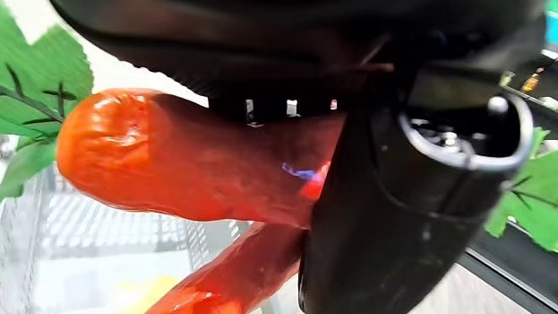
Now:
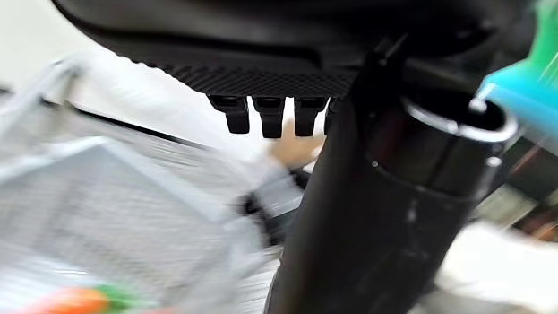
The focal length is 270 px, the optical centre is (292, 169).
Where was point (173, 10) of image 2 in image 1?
on the gripper
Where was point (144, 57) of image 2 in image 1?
on the gripper
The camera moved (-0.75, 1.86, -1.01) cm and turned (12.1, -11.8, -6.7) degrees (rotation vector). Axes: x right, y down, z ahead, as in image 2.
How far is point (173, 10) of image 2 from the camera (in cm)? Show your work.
In image 1: it moves with the camera, so can't triangulate
Depth by eye ≈ 4.8 cm
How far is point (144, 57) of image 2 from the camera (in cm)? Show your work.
In image 1: it moves with the camera, so can't triangulate
Depth by eye ≈ 6.2 cm
